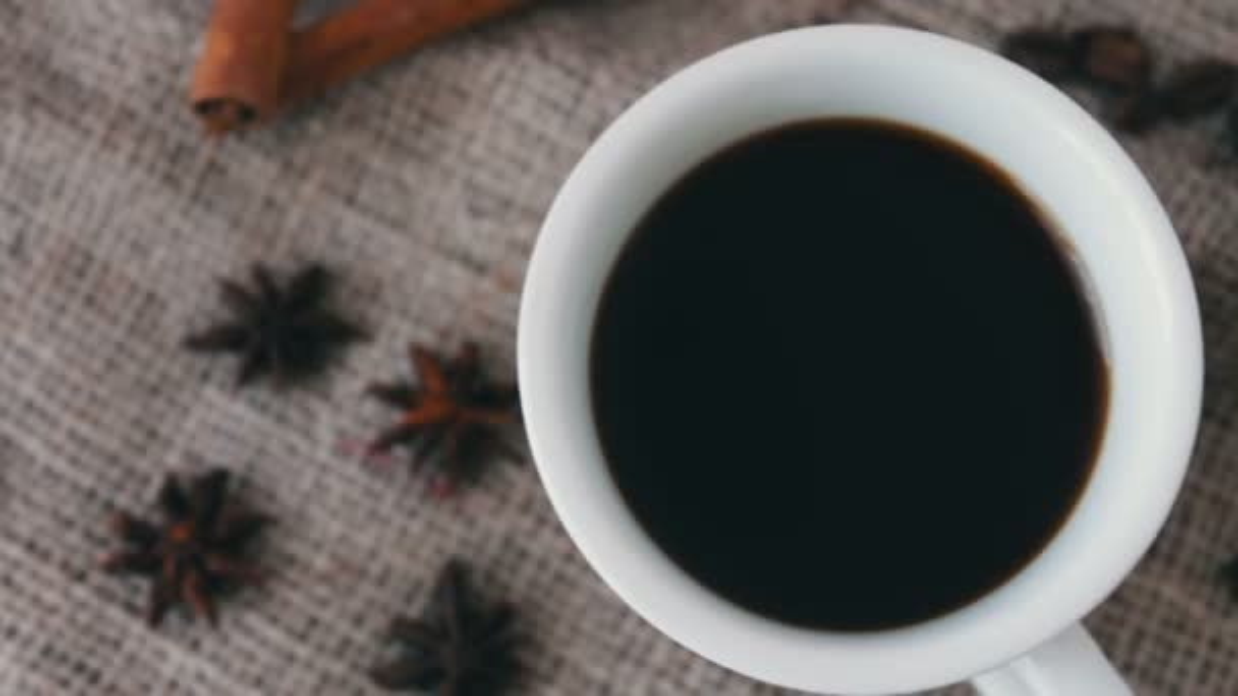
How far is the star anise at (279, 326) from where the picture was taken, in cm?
The star anise at (279, 326) sits about 34.6 centimetres away.

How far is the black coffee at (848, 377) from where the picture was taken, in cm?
The black coffee at (848, 377) sits about 30.3 centimetres away.

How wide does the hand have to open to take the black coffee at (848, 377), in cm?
roughly 6.5 centimetres

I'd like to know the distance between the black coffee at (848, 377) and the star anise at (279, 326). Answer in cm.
About 9.1 centimetres apart.

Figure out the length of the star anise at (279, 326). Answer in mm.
26 millimetres.

